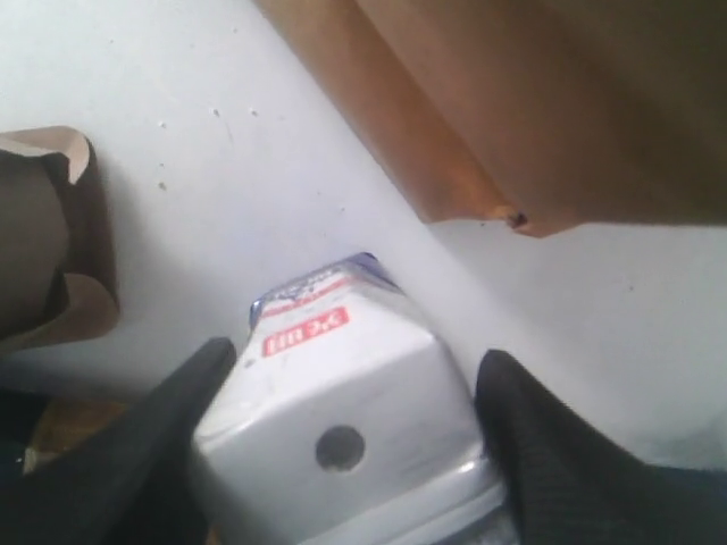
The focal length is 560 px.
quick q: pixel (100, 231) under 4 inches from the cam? No.
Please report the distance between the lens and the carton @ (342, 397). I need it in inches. 3
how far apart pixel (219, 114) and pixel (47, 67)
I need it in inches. 2
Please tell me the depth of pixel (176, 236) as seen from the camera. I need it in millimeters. 184
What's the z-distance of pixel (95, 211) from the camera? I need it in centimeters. 17
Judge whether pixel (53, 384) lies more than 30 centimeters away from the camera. No.
